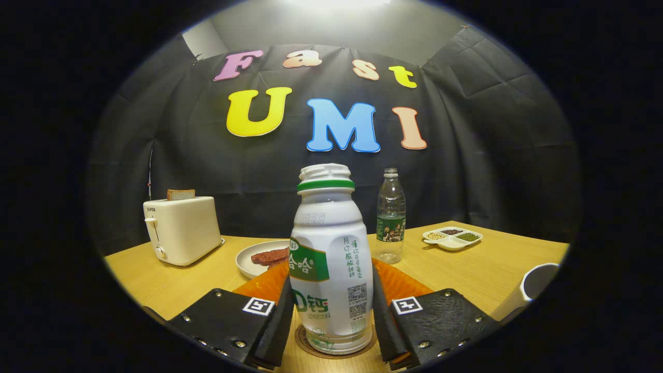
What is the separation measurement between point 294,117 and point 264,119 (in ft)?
0.431

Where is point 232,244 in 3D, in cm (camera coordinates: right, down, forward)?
(-30.4, 17.0, 40.6)

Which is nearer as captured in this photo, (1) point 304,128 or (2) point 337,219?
(2) point 337,219

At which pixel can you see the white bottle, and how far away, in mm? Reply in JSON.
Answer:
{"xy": [329, 259], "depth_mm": 87}

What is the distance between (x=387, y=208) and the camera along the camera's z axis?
298 millimetres

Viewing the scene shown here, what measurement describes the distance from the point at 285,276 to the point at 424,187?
859mm

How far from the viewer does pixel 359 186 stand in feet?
2.349

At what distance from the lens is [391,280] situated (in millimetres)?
94

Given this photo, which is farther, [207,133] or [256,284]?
[207,133]

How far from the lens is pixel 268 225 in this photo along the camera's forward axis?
2.073ft

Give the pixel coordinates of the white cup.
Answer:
(533, 287)

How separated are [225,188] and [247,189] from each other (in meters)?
0.104

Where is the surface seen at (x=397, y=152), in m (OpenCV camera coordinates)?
(0.287, -0.228, 0.764)

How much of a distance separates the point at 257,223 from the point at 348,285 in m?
0.633

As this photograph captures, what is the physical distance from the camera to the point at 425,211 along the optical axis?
2.637 ft

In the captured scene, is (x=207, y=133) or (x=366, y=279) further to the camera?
(x=207, y=133)

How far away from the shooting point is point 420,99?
83.0 centimetres

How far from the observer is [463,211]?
2.531ft

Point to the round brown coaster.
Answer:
(301,339)

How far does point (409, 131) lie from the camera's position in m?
0.789
